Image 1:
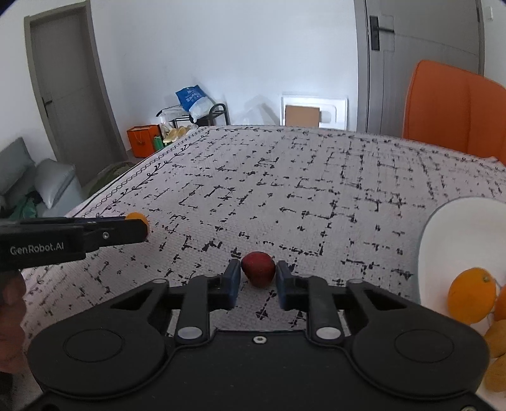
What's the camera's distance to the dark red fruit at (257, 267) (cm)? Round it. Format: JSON {"value_cm": 14}
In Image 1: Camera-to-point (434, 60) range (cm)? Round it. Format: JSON {"value_cm": 91}
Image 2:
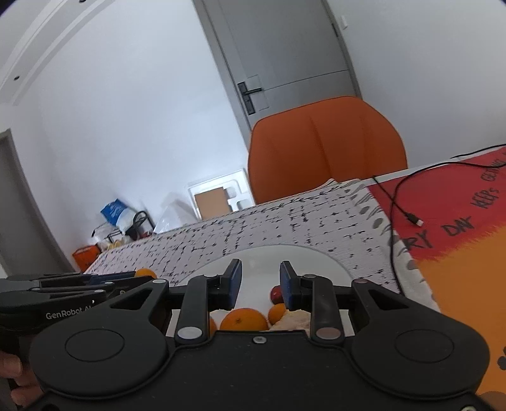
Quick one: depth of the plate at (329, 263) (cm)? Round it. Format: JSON {"value_cm": 21}
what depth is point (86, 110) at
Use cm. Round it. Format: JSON {"value_cm": 150}
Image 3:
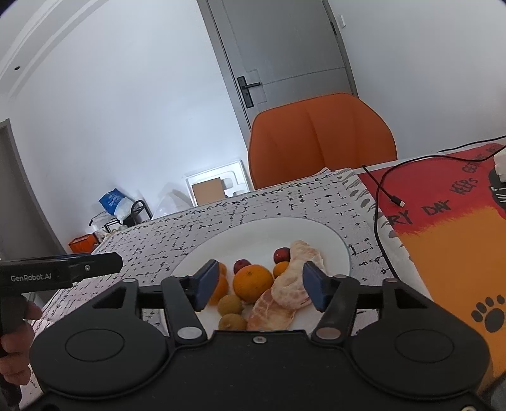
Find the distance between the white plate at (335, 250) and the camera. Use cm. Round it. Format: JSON {"value_cm": 23}
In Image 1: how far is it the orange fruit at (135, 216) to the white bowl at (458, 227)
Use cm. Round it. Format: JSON {"value_cm": 26}
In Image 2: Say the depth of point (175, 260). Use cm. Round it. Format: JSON {"value_cm": 38}
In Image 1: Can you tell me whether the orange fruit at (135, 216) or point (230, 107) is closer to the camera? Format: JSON {"value": "orange fruit at (135, 216)"}
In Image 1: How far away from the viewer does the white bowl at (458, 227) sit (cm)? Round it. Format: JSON {"value_cm": 14}
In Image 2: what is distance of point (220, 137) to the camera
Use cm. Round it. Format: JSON {"value_cm": 159}
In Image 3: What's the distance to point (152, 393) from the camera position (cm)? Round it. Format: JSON {"value_cm": 3}
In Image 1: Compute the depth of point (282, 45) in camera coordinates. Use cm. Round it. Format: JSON {"value_cm": 129}
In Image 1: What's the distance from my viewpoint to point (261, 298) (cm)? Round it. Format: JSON {"value_cm": 15}
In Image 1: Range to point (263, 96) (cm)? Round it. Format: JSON {"value_cm": 159}
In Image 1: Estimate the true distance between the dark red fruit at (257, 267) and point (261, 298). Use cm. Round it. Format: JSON {"value_cm": 3}
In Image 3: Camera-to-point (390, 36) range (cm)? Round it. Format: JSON {"value_cm": 73}
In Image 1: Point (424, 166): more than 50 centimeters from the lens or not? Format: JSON {"value": false}
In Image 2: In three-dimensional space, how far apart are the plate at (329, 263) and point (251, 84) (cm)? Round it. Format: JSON {"value_cm": 150}
